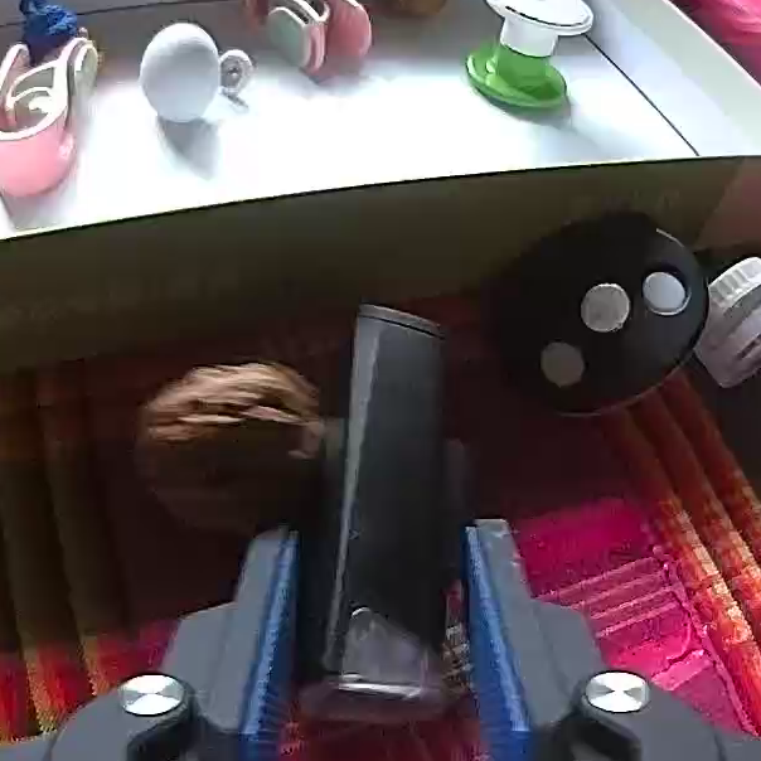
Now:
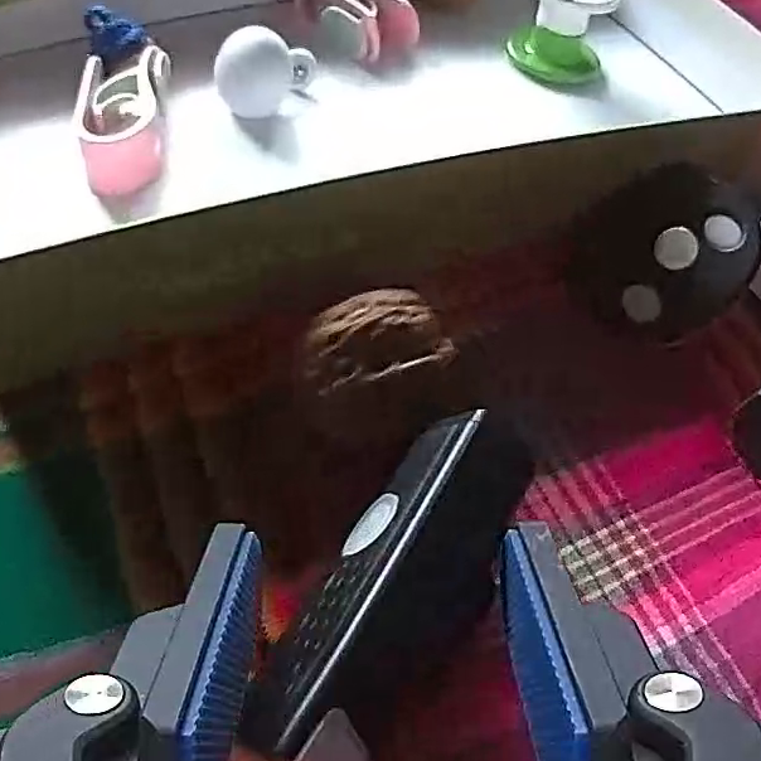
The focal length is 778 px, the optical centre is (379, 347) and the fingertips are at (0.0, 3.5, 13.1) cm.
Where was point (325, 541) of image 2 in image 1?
[153, 606]
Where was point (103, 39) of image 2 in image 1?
[34, 26]
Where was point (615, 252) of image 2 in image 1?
[538, 307]
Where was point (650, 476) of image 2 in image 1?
[554, 559]
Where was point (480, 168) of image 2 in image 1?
[418, 197]
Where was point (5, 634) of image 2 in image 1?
out of view
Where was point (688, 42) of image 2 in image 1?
[667, 74]
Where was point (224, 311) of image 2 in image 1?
[116, 337]
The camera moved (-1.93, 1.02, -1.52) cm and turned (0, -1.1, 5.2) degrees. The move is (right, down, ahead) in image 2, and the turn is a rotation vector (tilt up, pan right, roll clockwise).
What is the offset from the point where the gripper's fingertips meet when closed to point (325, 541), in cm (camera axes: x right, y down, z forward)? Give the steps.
Match in image 1: (153, 606)
Lens distortion: too large to triangulate
Depth ≈ 13.8 cm
Right of the camera = (x - centre x) · depth / focal length = (325 - 379) · 13.8 / 778 = -1.0 cm
Down from the camera = (y - centre y) · depth / focal length = (541 - 347) · 13.8 / 778 = 3.4 cm
Offset = (right, down, depth) - fingertips = (-1.0, 3.4, 13.8) - (0.0, 3.5, 13.1) = (-1.0, -0.1, 0.7) cm
Would closing now pinch that exact spot? maybe
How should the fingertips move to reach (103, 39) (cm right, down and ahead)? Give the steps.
Match in image 1: (34, 26)
Lens distortion: too large to triangulate
Depth ≈ 20.4 cm
Right of the camera ≈ -8.0 cm
Down from the camera ≈ -9.0 cm
Offset = (right, down, depth) - fingertips = (-8.0, -9.0, 20.4) - (0.0, 3.5, 13.1) = (-8.0, -12.5, 7.3) cm
Would closing now pinch that exact spot? no
